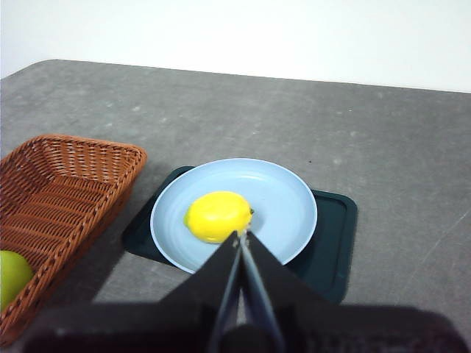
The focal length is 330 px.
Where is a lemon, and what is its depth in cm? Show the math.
Location: (218, 215)
Opposite edges: (190, 230), (247, 201)
Size in pixels = √((247 - 190)² + (230 - 201)²) = 64 px
Physical size ≈ 7.2 cm
Depth = focal length · physical size / size in pixels = 330 · 7.2 / 64 = 37.1 cm
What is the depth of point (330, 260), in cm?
37.0
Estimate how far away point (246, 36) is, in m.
0.728
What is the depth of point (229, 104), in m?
0.671
